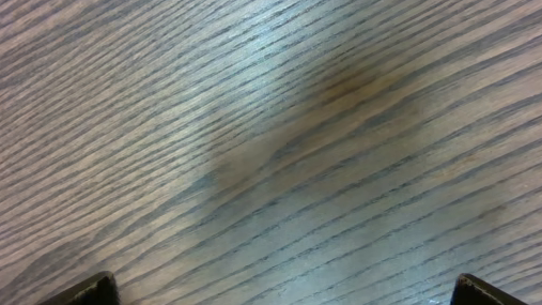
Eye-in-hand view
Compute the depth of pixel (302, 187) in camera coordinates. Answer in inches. 6.4 inches or so.
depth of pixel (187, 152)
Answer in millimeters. The depth is 165 millimeters.
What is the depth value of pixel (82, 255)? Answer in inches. 7.3 inches from the camera.
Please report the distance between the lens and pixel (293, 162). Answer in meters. The camera is 0.160 meters from pixel (293, 162).
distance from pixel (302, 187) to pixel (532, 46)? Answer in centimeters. Best guess: 11.2 centimeters.
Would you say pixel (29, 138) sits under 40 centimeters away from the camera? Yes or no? Yes.
